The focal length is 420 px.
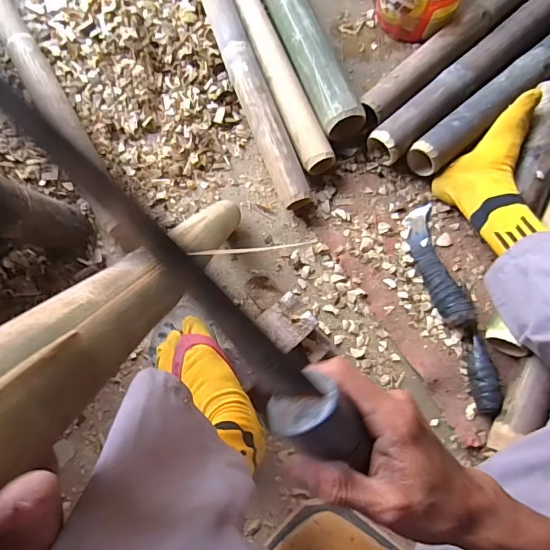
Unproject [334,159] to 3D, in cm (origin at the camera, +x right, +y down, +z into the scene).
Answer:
(9.6, -19.0, 69.9)

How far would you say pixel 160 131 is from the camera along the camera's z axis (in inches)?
28.92

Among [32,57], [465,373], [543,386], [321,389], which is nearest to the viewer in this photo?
[321,389]

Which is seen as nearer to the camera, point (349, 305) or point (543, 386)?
point (543, 386)

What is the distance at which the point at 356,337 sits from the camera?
0.657 metres

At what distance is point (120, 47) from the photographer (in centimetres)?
74.0

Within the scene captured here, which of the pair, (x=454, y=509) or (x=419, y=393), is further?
(x=419, y=393)

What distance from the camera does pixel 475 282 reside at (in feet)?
2.196

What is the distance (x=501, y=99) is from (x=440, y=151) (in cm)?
13.4

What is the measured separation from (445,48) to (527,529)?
72.0 centimetres

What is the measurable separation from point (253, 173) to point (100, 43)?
14.11 inches

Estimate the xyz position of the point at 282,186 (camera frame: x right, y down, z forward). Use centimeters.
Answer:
(1.1, -14.0, 67.2)

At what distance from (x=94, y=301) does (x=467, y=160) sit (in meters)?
0.630

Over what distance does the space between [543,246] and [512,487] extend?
304mm

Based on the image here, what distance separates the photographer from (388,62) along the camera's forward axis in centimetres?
78.2

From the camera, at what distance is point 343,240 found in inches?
27.24

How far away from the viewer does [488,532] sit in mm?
229

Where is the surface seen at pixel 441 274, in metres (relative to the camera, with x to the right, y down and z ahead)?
(0.253, 0.000, 0.645)

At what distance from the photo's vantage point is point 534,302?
52.7cm

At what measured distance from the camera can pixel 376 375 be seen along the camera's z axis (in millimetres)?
640

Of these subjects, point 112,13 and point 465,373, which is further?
point 112,13

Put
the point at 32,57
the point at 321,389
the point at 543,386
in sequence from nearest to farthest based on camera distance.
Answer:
the point at 321,389 → the point at 543,386 → the point at 32,57

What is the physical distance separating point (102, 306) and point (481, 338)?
1.880ft
